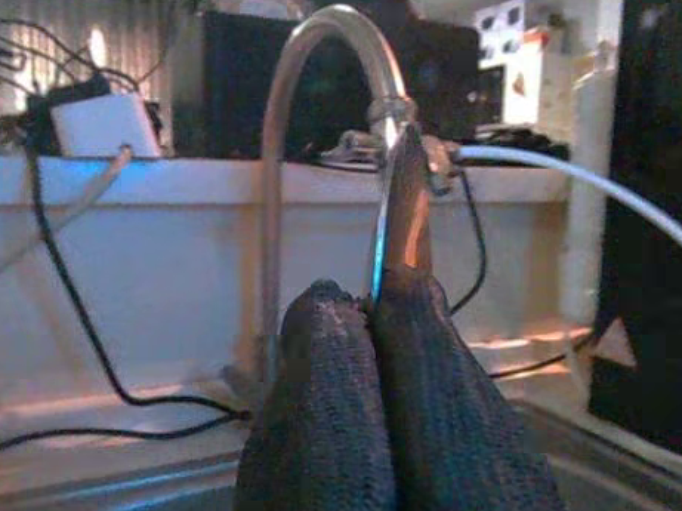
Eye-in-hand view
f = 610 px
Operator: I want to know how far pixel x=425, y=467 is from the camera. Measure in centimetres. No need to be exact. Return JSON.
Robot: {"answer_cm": 6}
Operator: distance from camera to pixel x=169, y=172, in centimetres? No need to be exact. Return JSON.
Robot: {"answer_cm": 44}
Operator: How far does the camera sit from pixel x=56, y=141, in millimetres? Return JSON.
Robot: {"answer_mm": 410}
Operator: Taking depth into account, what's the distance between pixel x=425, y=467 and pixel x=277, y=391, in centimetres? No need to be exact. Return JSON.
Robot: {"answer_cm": 2}
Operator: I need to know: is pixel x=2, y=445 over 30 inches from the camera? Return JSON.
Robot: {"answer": false}
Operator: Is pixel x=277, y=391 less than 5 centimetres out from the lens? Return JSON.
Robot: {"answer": false}
